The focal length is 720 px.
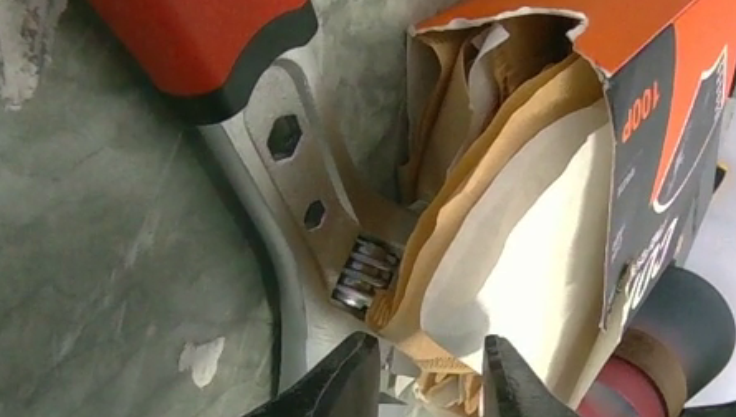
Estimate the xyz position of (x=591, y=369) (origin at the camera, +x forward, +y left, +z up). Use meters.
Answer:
(0.200, -0.065, -0.047)

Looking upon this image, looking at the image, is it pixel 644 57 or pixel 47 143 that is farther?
pixel 644 57

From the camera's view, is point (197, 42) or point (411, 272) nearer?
point (197, 42)

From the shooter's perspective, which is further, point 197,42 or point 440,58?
point 440,58

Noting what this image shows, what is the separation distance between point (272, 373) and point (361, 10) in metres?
0.084

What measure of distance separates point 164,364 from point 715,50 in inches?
6.89

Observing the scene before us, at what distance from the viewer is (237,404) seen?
161 mm

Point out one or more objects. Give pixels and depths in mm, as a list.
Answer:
- orange box (652,2): 174 mm

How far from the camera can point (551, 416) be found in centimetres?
9.3

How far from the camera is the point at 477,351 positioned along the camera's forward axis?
0.156 meters

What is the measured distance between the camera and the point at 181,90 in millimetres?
109

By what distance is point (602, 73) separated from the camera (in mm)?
145

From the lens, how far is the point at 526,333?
171 mm

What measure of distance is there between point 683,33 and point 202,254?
12.9cm

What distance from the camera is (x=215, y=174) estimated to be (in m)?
0.135

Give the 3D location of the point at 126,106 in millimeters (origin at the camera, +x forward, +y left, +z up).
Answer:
(115, 36, 15)

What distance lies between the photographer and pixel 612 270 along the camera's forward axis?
178mm
